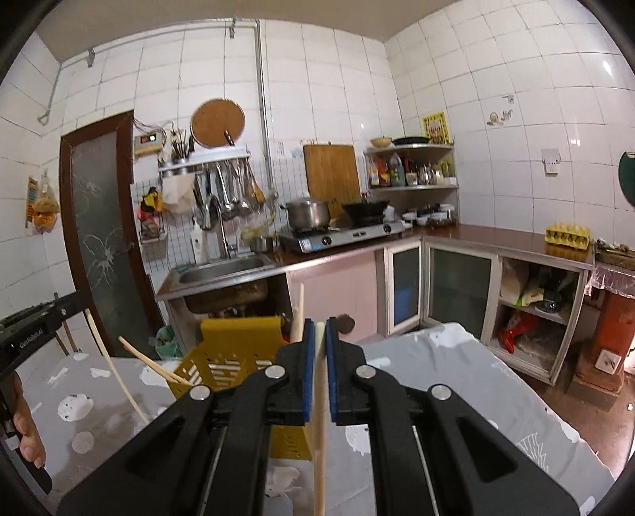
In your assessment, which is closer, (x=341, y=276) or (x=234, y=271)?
(x=234, y=271)

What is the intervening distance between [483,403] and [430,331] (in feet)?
0.71

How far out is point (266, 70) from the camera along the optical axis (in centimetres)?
138.4

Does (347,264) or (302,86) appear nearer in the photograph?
(347,264)

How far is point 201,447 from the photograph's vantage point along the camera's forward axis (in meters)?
0.04

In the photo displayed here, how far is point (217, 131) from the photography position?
4.374 ft

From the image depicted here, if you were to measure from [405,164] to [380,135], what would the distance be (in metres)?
0.37

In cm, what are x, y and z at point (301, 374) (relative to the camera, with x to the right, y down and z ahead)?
(-0.6, 4.0, 8.0)

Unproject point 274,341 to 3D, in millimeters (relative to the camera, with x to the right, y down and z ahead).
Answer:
(-50, 93, 268)

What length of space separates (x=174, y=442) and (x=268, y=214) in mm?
1601

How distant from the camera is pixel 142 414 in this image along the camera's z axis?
257 mm

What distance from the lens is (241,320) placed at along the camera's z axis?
27.5cm

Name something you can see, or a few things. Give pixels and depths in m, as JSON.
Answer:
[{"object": "holder", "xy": [234, 357], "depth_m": 0.278}]

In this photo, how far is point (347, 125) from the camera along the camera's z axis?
175.4cm

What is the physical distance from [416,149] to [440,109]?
18.56 inches

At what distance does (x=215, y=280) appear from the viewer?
99.6cm

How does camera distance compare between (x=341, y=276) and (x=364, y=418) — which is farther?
(x=341, y=276)

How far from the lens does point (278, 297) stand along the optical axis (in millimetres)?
1256
